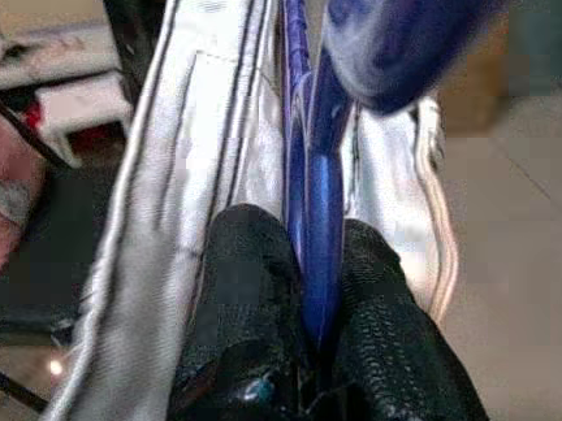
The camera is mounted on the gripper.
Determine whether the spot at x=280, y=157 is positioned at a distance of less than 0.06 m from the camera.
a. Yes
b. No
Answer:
b.
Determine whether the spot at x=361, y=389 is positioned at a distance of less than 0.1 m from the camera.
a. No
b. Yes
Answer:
b.
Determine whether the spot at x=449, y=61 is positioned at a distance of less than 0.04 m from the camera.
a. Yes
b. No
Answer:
b.
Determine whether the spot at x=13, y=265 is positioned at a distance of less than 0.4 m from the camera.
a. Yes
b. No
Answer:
b.
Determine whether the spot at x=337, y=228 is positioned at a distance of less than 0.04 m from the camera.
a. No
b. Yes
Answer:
a.
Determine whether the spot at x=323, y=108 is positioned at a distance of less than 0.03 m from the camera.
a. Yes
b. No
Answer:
b.
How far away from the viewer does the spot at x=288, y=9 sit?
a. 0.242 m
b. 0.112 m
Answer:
b.
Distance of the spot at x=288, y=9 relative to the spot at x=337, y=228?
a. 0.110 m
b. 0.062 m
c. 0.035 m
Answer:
b.
